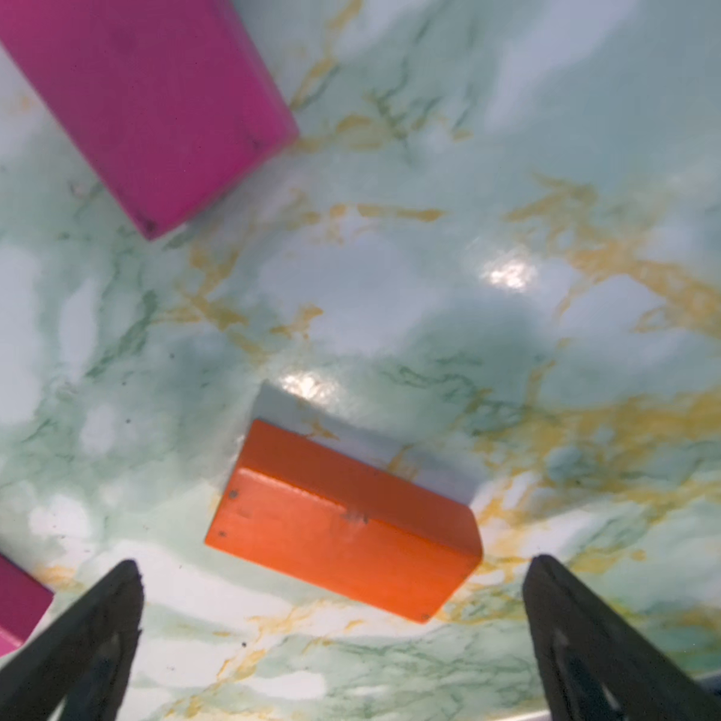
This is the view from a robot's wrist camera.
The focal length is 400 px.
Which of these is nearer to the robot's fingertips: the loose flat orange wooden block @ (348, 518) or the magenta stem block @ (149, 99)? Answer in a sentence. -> Between the loose flat orange wooden block @ (348, 518) and the magenta stem block @ (149, 99), my fingertips are closest to the loose flat orange wooden block.
